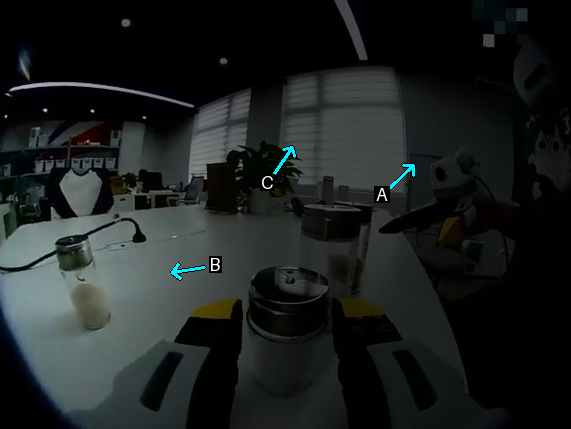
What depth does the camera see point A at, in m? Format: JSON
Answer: {"value_m": 1.6}
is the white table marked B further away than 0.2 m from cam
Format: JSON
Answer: {"value": true}
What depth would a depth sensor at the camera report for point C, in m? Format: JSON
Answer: {"value_m": 2.6}
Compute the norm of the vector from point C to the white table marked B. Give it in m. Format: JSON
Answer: {"value_m": 2.6}
